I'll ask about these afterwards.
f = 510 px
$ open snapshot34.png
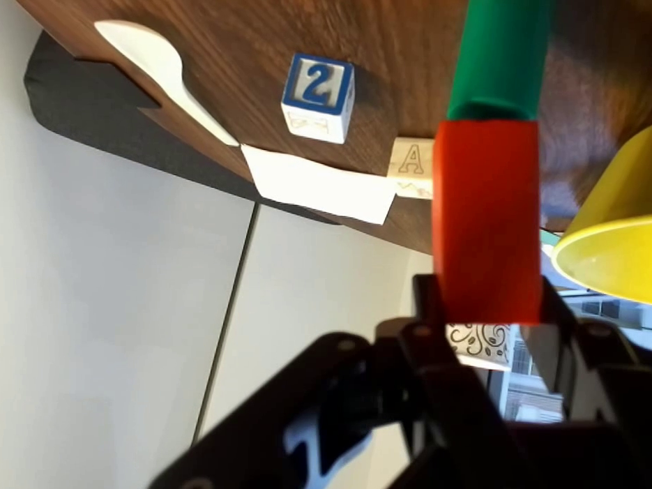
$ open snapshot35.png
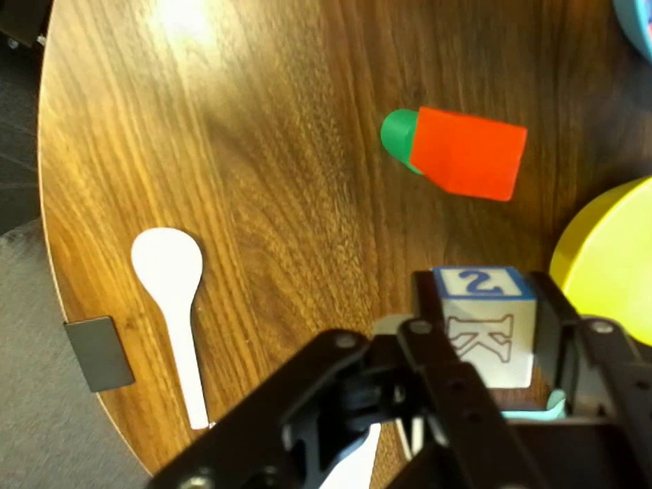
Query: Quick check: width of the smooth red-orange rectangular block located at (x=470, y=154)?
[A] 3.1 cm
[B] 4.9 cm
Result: A
